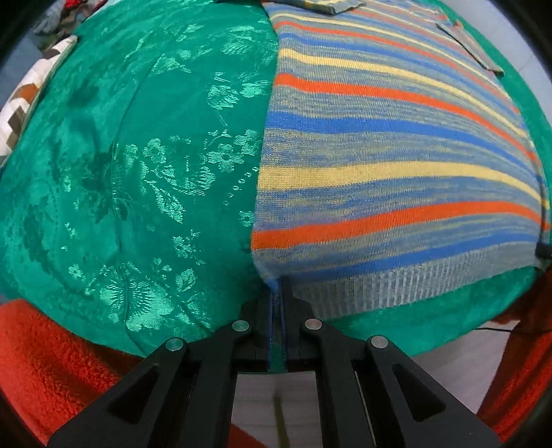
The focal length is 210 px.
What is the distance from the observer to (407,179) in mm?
95

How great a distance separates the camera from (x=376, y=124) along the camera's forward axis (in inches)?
3.88

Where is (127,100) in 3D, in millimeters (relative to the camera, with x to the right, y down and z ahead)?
(-112, -99, 113)

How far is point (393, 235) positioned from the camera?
3.74 inches

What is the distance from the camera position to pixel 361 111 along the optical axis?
0.329 feet

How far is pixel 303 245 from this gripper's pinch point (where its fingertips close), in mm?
45

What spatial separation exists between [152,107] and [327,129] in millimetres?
115

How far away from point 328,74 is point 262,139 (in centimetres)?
6.4

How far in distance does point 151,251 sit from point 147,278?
0.68 inches

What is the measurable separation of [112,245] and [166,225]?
45 millimetres

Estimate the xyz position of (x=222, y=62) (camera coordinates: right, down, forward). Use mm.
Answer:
(-37, -120, 116)

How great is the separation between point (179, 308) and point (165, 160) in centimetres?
8.5

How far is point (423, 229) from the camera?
9.3 cm

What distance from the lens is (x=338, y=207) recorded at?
0.098m

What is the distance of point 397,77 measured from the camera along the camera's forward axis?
10.4cm

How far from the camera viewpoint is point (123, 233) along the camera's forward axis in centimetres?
10.7

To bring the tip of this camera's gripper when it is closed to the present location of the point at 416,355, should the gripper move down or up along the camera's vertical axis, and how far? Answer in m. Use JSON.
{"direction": "down", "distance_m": 0.050}

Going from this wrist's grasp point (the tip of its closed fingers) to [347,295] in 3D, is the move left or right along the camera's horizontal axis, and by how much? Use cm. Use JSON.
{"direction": "right", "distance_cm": 3.7}

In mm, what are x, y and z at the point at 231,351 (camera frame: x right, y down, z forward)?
(-14, 40, 61)

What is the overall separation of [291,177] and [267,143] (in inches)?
0.88

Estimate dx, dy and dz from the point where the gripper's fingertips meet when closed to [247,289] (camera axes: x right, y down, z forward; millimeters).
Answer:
(-13, -4, -25)

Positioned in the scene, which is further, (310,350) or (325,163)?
(325,163)

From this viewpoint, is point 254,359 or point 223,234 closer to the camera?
point 254,359

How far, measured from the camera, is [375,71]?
0.345ft
